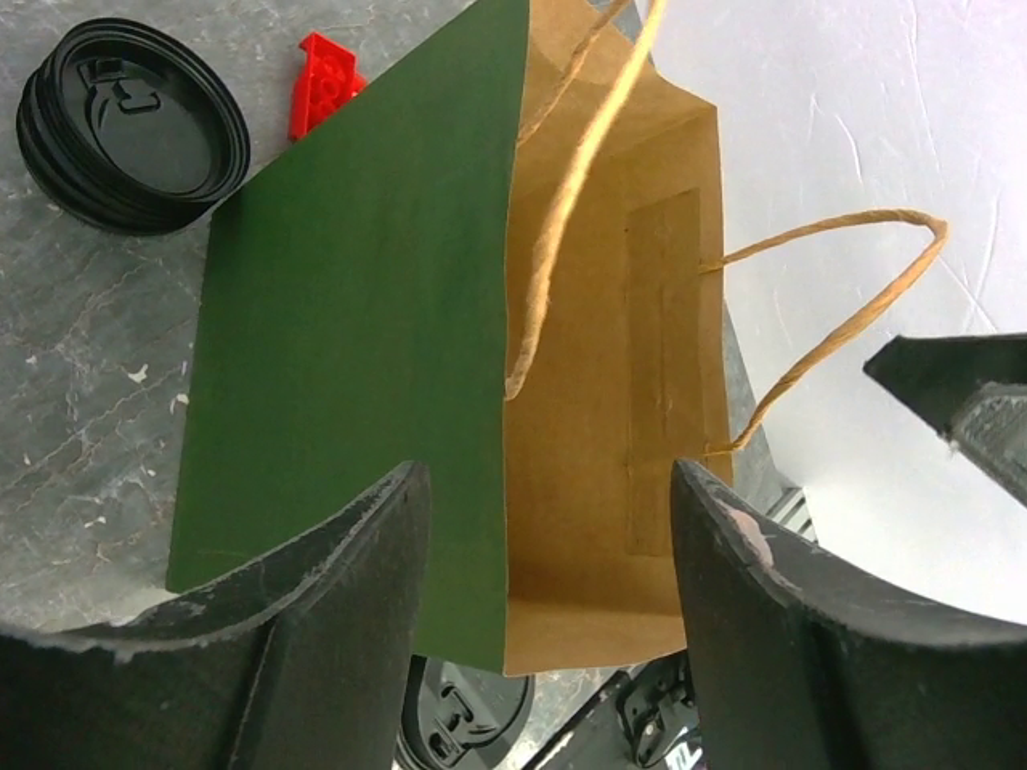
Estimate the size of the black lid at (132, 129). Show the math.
Actual span ≈ 10.2 cm
Edges: (59, 203), (201, 61)
Span in the image = √((201 − 59)² + (203 − 61)²) = 201 px
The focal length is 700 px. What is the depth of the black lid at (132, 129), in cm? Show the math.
Depth = focal length × actual span / span in the image = 700 × 10.2 / 201 = 35.5 cm
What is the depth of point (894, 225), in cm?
69.8
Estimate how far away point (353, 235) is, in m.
0.27
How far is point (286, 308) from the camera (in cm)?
30.1
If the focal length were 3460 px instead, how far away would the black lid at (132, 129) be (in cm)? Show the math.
Depth = focal length × actual span / span in the image = 3460 × 10.2 / 201 = 175.6 cm
